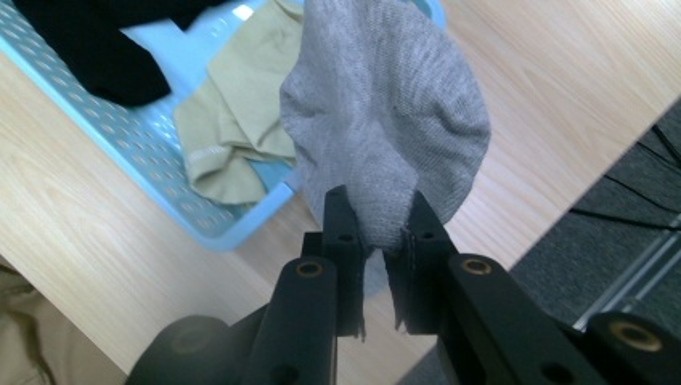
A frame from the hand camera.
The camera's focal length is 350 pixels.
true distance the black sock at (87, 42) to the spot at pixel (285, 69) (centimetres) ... 15.6
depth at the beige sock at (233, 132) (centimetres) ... 27.8
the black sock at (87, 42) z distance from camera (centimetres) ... 27.3
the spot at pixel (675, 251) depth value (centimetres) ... 93.4
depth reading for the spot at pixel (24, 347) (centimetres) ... 36.4
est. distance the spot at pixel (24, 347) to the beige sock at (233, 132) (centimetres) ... 33.4
